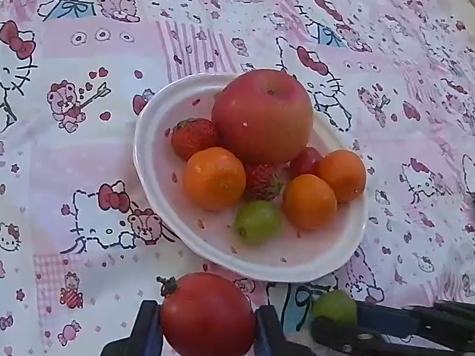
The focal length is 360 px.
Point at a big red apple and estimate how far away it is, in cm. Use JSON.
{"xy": [262, 115], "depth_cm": 24.7}
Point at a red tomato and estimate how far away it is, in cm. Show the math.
Pixel: (207, 327)
Edge pixels: (160, 318), (255, 318)
Size in the image = 255 − 160 = 95 px
Actual size ≈ 3.1 cm
Depth = focal length × actual size ÷ size in the image = 360 × 3.1 ÷ 95 = 11.7 cm
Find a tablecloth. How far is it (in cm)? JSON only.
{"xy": [1, 142], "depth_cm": 21.8}
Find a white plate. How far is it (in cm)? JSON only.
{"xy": [157, 199], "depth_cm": 22.9}
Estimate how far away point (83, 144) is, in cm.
24.7
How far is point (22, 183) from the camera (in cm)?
21.1
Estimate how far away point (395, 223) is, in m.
0.30
